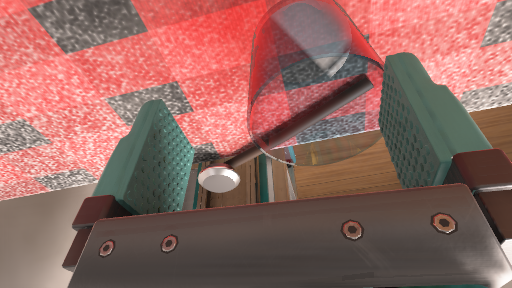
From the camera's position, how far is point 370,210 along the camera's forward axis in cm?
6.2

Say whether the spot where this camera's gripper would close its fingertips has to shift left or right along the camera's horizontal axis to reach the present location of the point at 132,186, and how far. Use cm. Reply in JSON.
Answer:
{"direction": "left", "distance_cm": 5.1}

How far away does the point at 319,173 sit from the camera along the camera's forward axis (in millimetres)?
1608

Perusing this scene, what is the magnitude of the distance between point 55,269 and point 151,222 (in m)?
1.348

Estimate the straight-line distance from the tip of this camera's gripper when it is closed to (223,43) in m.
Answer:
0.120

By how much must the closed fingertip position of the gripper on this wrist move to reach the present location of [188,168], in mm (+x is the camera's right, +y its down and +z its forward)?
(-43, 28, 12)

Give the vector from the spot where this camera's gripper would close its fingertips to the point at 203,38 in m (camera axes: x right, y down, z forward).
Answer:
(-0.050, -0.068, 0.091)

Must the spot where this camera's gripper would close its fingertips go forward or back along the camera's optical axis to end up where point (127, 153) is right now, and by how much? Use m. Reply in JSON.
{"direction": "back", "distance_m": 0.025}

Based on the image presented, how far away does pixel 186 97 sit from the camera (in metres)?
0.264

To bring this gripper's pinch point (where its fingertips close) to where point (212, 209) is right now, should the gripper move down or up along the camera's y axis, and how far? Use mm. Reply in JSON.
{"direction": "down", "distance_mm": 32}

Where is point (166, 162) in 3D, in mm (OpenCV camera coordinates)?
(-39, 8, 121)

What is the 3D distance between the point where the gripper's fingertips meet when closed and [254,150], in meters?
0.181

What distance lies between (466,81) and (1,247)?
129.2 centimetres

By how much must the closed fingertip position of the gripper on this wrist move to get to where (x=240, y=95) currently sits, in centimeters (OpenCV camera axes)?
(-2.3, -3.1, 13.4)

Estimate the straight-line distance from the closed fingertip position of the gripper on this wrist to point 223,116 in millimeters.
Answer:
160

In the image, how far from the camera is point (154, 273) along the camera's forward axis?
64mm

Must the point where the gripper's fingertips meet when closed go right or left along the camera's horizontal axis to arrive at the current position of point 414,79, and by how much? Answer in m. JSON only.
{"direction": "right", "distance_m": 0.045}

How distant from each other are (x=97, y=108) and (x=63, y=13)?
92 millimetres

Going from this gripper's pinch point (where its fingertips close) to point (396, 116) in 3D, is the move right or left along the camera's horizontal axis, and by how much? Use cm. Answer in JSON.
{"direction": "right", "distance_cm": 4.4}

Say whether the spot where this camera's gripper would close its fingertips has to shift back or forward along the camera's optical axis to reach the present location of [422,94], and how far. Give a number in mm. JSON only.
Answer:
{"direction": "back", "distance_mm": 42}
